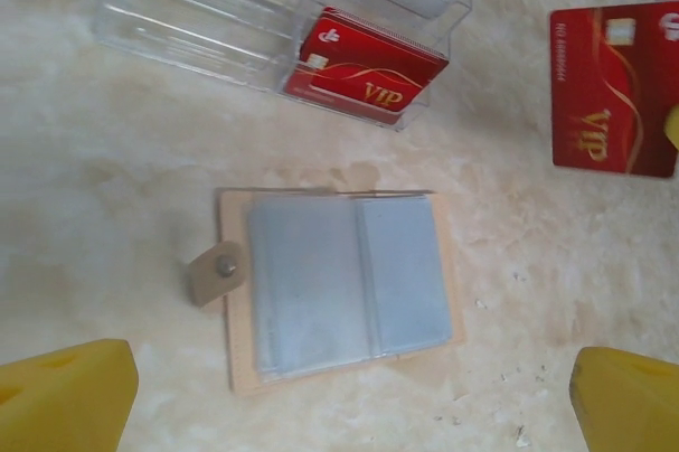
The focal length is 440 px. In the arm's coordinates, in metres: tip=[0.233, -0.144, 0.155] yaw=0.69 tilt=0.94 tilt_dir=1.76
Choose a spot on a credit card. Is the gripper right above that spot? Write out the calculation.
Credit card: at (615, 84)
Spot straight below the gripper: (186, 360)
Error right in the image ≈ 0.126 m
Error up in the image ≈ 0.111 m
Image right, in the arm's axes = (cos(yaw), sin(yaw)) = (cos(0.69), sin(0.69)) = (0.771, 0.637)
Image up, in the arm's axes = (-sin(yaw), cos(yaw)) = (-0.637, 0.771)
Move = error right * image right + error up * image up = 0.126 * (0.771, 0.637) + 0.111 * (-0.637, 0.771) = (0.026, 0.166) m
Target = tip + move = (0.233, -0.144) + (0.026, 0.166) = (0.259, 0.022) m
Distance to move = sqrt(0.026^2 + 0.166^2) = 0.168 m
Lined up (within 0.02 m)? 0.168 >= 0.02, so no
